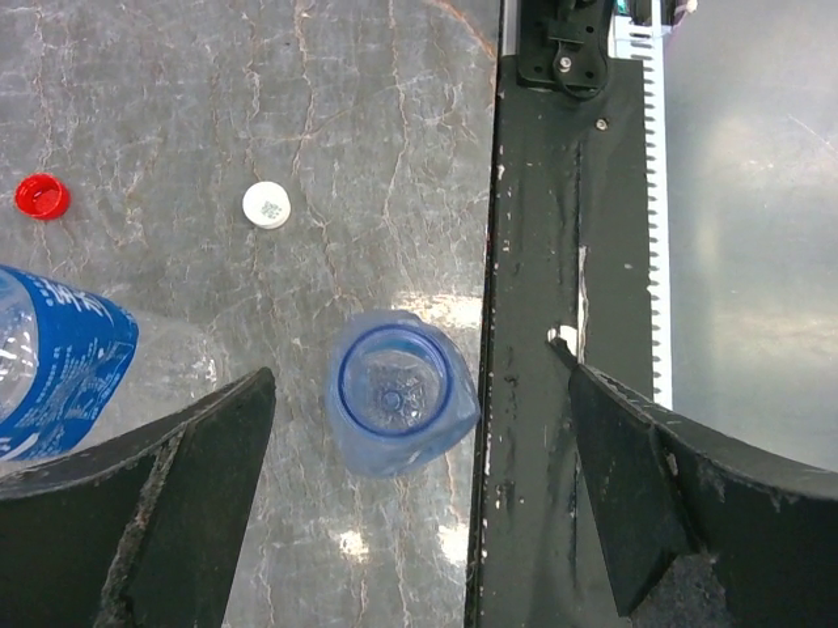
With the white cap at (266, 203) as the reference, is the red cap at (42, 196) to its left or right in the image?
Left.
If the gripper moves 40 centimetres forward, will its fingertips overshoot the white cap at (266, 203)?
Yes.
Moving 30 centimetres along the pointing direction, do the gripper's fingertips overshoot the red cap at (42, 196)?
Yes.
